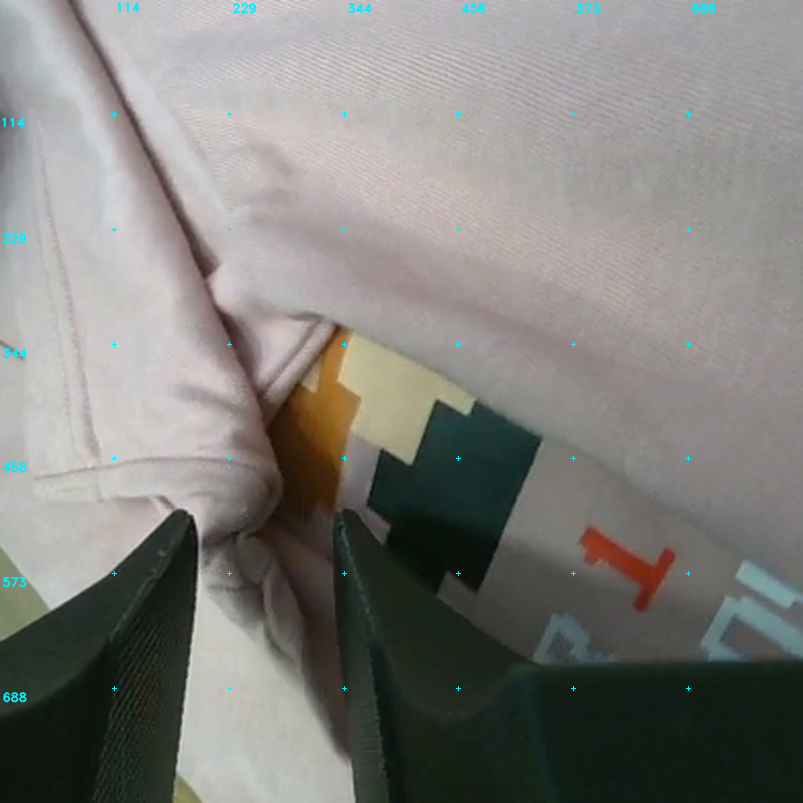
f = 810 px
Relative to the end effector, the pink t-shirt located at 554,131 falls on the right.
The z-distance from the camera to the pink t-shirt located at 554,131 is eleven centimetres.
